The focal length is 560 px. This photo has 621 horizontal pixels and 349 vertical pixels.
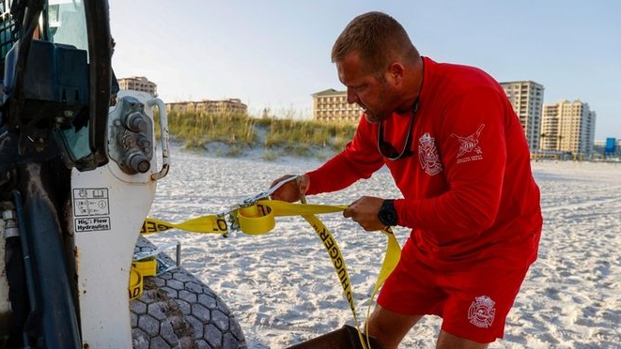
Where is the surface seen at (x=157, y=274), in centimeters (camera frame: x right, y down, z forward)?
(-70, 46, 255)

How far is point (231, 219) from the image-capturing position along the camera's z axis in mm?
2632

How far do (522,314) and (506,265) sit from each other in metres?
2.52

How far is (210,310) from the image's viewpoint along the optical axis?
8.06 feet

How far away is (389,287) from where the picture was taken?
2.85 metres

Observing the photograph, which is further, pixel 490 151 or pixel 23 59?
pixel 490 151

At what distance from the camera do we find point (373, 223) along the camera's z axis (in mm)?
2382

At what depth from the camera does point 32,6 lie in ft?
4.08

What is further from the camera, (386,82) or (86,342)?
(386,82)

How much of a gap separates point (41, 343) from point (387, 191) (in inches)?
480

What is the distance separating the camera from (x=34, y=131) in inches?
55.7

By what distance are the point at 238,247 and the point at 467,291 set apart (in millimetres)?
4348

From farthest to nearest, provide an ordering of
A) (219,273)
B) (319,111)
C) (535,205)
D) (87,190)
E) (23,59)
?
(319,111) → (219,273) → (535,205) → (87,190) → (23,59)

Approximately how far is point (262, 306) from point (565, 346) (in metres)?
2.26

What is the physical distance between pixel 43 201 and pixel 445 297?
1.86 metres

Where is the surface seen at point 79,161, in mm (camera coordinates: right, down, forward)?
(-618, -34, 1488)

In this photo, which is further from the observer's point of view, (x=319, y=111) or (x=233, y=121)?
(x=319, y=111)

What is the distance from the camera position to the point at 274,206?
2.67 meters

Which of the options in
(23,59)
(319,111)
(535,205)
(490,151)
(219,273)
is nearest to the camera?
(23,59)

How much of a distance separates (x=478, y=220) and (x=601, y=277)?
4578mm

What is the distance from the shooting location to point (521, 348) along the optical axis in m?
3.90

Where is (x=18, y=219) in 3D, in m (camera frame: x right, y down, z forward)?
(-0.82, 0.13, 1.56)

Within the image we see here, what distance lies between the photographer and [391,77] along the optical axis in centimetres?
232
